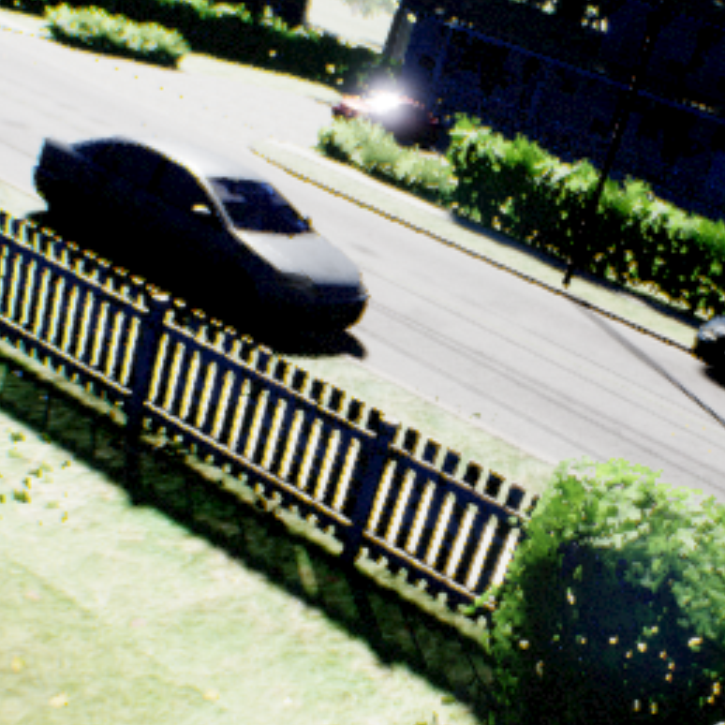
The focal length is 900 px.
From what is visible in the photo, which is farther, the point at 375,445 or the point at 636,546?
the point at 375,445

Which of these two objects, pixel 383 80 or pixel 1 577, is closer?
pixel 1 577

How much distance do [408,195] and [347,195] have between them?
3.23m

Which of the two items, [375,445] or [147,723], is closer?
[147,723]

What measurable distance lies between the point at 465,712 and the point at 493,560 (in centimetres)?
118

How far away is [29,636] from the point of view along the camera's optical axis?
5.99 meters

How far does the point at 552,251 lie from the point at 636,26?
2167cm

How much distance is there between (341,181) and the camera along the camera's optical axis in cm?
2383

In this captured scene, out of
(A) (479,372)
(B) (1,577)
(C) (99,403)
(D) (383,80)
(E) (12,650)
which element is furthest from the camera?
(D) (383,80)

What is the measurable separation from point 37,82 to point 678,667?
75.2 ft

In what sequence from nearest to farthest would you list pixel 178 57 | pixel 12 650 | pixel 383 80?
pixel 12 650 → pixel 178 57 → pixel 383 80

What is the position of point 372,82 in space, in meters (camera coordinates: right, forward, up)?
(1.09, 57.05, 17.13)

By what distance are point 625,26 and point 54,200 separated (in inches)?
1322

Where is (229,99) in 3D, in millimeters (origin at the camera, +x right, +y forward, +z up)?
(-4185, 32854, 8955)

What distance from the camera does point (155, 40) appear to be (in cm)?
3546

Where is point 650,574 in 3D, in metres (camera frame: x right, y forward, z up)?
(1.79, 5.30, -1.32)

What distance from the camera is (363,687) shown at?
6136mm

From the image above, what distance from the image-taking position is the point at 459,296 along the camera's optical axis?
16.7m

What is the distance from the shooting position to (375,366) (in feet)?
39.6

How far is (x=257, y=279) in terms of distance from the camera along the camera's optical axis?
11.7 metres

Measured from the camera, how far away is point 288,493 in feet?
25.8

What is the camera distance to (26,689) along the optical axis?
219 inches

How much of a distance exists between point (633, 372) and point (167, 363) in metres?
9.27
